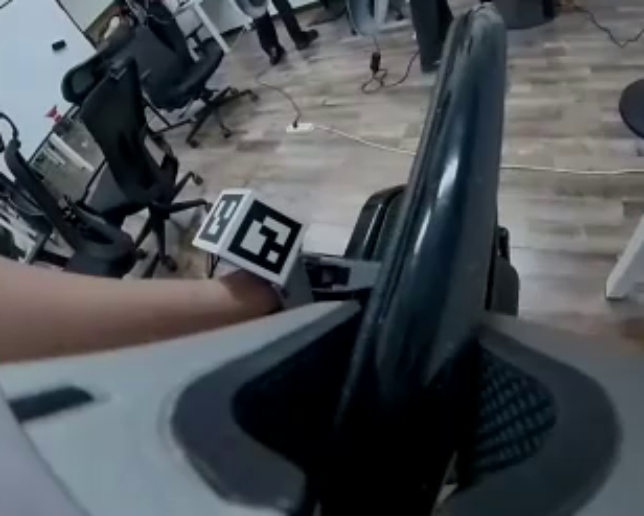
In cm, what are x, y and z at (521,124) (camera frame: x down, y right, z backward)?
(-54.3, 85.5, -108.6)

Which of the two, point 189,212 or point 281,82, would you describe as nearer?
point 189,212

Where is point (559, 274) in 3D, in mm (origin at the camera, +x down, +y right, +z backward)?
(99, 734, -846)

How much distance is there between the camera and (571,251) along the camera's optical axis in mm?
840

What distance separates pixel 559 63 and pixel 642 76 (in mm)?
433

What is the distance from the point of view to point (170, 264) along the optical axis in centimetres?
182.6

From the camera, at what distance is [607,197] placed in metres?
0.806

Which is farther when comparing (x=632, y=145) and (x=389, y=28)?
(x=389, y=28)

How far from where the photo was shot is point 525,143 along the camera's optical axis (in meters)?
1.046

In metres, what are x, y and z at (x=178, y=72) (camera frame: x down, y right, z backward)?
(-1.362, -1.206, -2.180)

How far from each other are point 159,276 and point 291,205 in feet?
3.026

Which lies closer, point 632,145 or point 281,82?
point 632,145

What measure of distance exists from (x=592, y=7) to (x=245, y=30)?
412.8 cm

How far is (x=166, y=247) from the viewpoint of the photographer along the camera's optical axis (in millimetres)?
2001

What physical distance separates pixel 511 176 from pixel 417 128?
55.4 centimetres

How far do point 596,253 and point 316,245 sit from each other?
1083mm

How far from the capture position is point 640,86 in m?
0.764

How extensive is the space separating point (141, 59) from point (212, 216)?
2.613 meters

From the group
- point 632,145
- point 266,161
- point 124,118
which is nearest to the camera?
point 632,145

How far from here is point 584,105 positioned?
936 mm

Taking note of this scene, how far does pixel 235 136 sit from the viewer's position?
2.207 meters

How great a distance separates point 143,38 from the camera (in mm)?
2127

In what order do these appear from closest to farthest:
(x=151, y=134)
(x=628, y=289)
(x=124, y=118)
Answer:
(x=628, y=289) < (x=124, y=118) < (x=151, y=134)
